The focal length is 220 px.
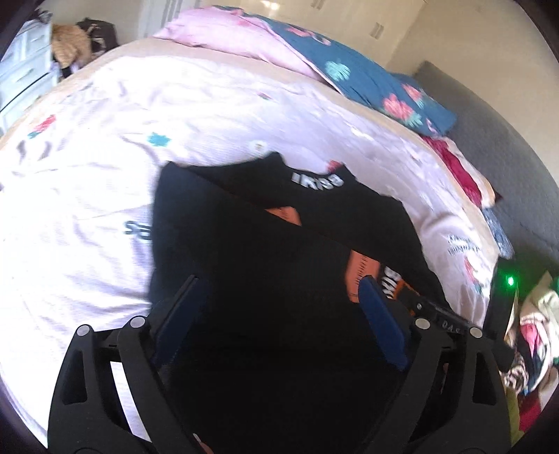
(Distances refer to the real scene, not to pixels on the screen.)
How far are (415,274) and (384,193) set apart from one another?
7.59 inches

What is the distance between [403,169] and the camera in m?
0.516

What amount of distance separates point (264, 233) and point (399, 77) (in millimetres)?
1755

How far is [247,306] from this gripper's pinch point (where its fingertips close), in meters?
0.064

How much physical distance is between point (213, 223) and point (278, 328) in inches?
4.62

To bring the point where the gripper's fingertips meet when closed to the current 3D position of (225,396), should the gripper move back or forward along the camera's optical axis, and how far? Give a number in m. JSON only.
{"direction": "back", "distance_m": 0.022}

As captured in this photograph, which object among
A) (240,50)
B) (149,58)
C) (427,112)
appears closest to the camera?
(149,58)

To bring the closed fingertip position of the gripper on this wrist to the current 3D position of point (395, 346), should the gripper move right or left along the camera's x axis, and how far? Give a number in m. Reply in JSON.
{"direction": "right", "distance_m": 0.046}

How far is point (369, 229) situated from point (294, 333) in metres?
0.196

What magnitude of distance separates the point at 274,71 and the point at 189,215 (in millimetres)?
837

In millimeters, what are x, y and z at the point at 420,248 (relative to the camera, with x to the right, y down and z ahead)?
(247, 45, 316)

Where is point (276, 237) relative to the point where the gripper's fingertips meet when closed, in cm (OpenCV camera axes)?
(-0.2, -1.9, 9.3)

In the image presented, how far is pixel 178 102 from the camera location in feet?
1.089

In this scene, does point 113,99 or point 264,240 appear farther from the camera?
point 113,99

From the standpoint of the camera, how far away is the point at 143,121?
0.883 ft

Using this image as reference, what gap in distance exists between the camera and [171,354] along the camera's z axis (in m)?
0.069

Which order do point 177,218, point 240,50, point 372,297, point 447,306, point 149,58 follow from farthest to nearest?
1. point 240,50
2. point 149,58
3. point 447,306
4. point 177,218
5. point 372,297

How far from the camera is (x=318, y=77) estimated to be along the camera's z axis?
0.858 meters

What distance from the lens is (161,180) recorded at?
0.218 metres

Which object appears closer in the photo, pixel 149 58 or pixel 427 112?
pixel 149 58

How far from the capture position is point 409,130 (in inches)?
39.64

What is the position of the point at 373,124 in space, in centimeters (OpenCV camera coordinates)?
(32.1, -33.2, 62.9)

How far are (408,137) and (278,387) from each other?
1.124 m

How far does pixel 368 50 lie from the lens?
190.6 centimetres

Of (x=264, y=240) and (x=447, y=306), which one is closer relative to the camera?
(x=264, y=240)

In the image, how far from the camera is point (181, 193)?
0.699ft

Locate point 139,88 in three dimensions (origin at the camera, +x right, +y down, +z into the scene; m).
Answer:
(-0.300, -0.288, 0.323)
